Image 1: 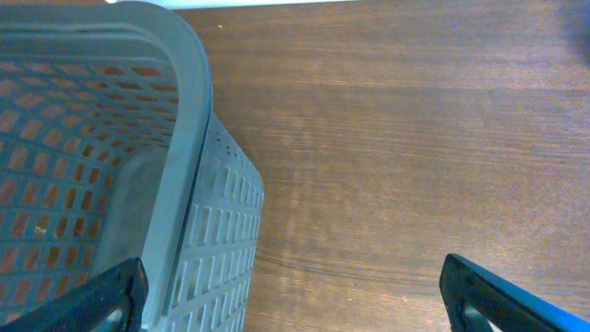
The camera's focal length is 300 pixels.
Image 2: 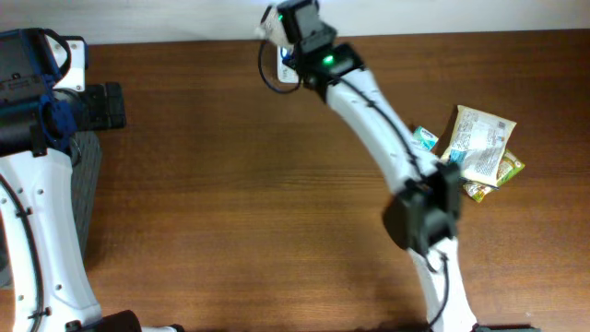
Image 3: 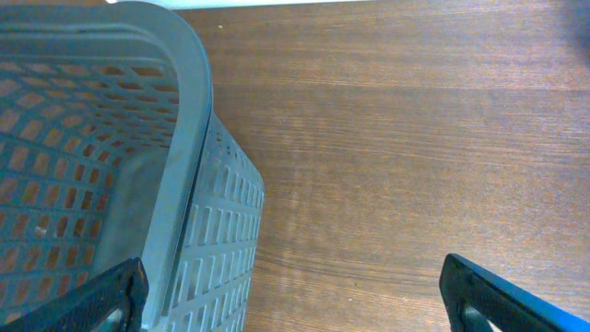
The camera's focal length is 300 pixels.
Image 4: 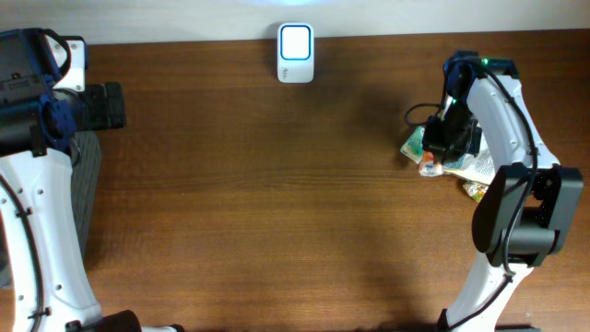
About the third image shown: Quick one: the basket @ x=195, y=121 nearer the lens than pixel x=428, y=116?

yes

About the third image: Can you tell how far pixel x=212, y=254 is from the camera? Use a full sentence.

The camera sees pixel x=212, y=254 at a depth of 0.23 m.

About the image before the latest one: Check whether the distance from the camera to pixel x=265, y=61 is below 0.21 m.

no

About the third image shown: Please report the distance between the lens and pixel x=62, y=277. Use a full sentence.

The camera's distance to pixel x=62, y=277 comes out to 0.36 m.

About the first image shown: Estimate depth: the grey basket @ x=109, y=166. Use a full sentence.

From the lens, the grey basket @ x=109, y=166 is about 0.43 m away.

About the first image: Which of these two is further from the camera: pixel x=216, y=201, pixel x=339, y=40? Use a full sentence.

Of pixel x=216, y=201 and pixel x=339, y=40, the more distant from the viewpoint is pixel x=339, y=40.

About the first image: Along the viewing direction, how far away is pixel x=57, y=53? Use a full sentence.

The depth of pixel x=57, y=53 is 0.22 m.

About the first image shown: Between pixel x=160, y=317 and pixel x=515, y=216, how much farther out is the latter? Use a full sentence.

The camera's distance to pixel x=515, y=216 is greater than its distance to pixel x=160, y=317 by 0.22 m.

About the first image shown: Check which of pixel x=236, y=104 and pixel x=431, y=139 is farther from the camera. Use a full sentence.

Between pixel x=236, y=104 and pixel x=431, y=139, the more distant from the lens is pixel x=236, y=104.

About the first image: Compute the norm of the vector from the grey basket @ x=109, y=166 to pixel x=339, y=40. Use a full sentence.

In the real scene, the grey basket @ x=109, y=166 and pixel x=339, y=40 are separated by 0.39 m, point to point.

